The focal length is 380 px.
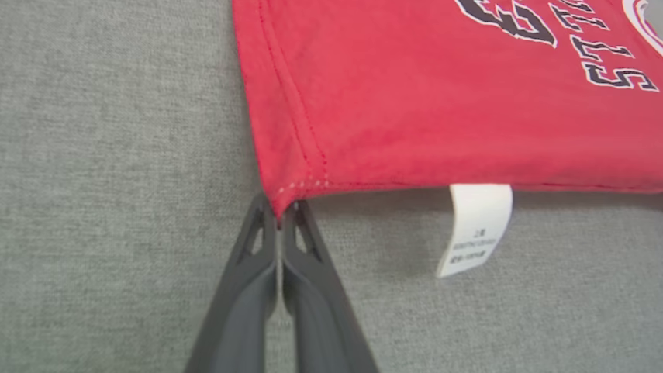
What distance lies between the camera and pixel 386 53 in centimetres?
18.8

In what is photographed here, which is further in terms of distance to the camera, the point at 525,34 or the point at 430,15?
the point at 525,34

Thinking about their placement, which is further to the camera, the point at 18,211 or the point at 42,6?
the point at 42,6

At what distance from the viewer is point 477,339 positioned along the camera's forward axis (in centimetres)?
15.6

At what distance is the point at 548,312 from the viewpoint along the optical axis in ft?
0.576

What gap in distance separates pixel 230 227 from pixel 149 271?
3.0cm

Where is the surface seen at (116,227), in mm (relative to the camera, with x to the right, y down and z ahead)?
(-69, 13, 115)

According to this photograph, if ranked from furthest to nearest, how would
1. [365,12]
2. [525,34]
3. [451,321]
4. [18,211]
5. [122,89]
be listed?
1. [525,34]
2. [365,12]
3. [451,321]
4. [122,89]
5. [18,211]

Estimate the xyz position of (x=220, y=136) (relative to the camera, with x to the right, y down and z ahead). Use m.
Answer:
(-0.042, -0.019, 0.140)

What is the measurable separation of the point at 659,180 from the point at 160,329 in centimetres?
24.3

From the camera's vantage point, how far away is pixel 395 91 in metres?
0.174

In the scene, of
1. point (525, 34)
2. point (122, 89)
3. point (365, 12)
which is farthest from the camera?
point (525, 34)

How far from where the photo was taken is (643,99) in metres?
0.259

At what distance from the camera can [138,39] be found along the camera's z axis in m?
0.141

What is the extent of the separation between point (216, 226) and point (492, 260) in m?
0.119

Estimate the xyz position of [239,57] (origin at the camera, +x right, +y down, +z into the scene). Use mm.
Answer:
(-39, -54, 156)

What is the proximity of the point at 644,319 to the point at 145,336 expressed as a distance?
23.0 centimetres

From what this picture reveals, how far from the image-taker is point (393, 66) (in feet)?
0.603

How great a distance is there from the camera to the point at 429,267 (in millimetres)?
159

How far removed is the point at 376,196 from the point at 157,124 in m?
0.090

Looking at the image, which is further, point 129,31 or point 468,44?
point 468,44

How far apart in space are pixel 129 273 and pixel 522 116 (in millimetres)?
188

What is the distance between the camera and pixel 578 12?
0.310 metres
